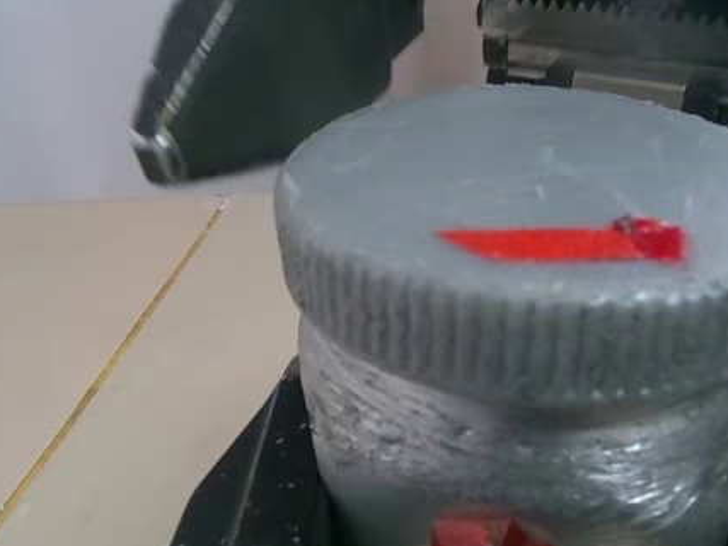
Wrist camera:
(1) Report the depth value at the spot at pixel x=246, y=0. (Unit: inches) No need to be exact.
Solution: About 3 inches
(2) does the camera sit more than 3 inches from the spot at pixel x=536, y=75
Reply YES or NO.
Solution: YES
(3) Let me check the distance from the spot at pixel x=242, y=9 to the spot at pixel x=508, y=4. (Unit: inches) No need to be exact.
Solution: About 2 inches
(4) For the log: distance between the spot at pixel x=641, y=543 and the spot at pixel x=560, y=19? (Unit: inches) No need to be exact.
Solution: About 3 inches
